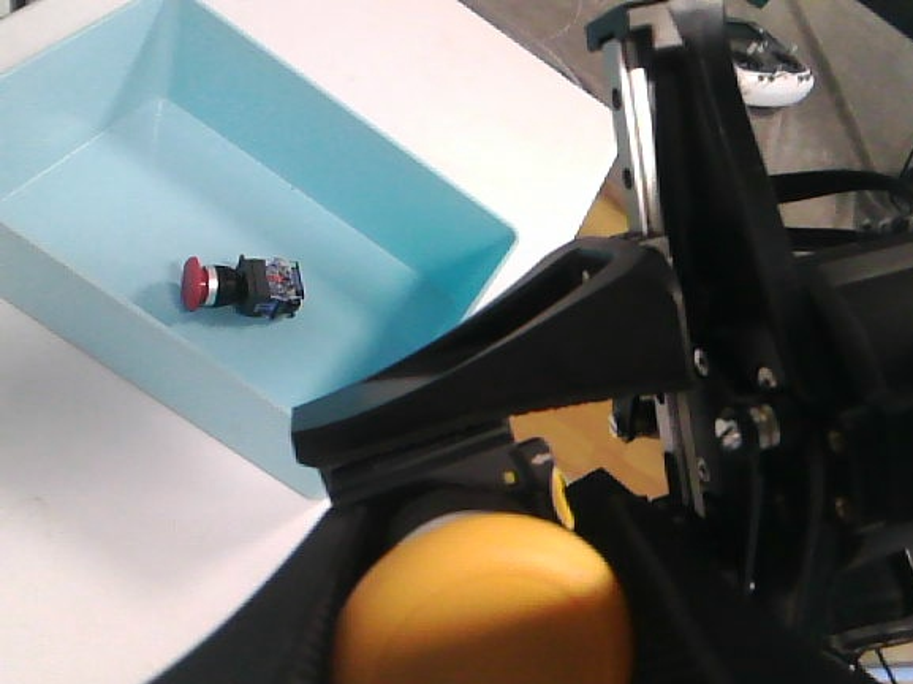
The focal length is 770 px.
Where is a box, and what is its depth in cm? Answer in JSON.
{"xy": [396, 342], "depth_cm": 61.7}
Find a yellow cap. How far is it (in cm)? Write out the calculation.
Pixel: (481, 634)
Edge pixels: (337, 636), (628, 636)
Apparent span = 628 − 337 = 291 px
True span ≈ 3.5 cm
Distance = focal length × true span ÷ apparent span = 770 × 3.5 ÷ 291 = 9.3 cm
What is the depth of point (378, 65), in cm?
77.9
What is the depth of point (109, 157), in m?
0.578
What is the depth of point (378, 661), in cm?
9.0
